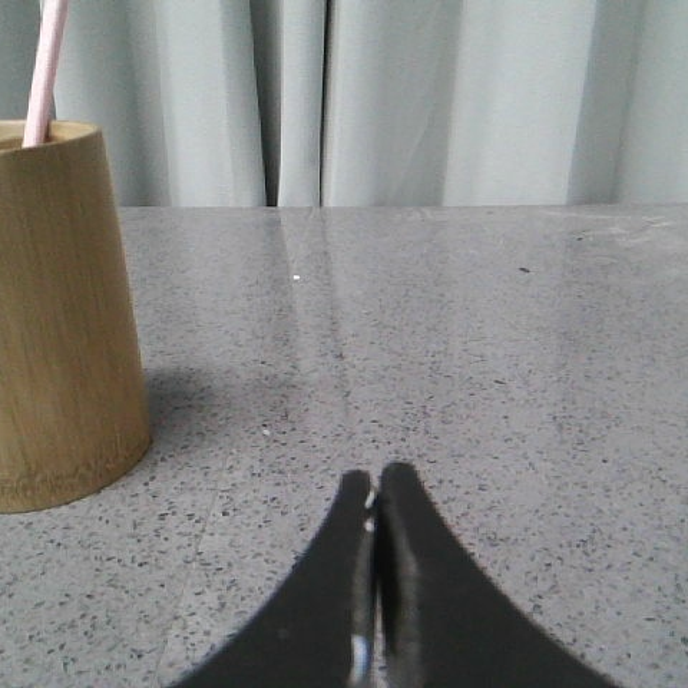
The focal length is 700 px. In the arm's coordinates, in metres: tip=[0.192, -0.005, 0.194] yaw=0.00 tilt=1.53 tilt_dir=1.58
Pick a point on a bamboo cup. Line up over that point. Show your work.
Bamboo cup: at (27, 307)
Spot straight below the gripper: below the image
Error right in the image ~ -0.116 m
Error up in the image ~ 0.118 m
Image right, in the arm's axes = (cos(yaw), sin(yaw)) = (cos(0.00), sin(0.00)) = (1.000, 0.000)
Image up, in the arm's axes = (-sin(yaw), cos(yaw)) = (0.000, 1.000)
Move = error right * image right + error up * image up = -0.116 * (1.000, 0.000) + 0.118 * (0.000, 1.000) = (-0.116, 0.118) m
New position = tip + move = (0.192, -0.005) + (-0.116, 0.118) = (0.076, 0.113) m
Distance to move = sqrt((-0.116)**2 + 0.118**2) = 0.165 m
Already lined up (within 0.02 m)? 0.165 >= 0.02, so no
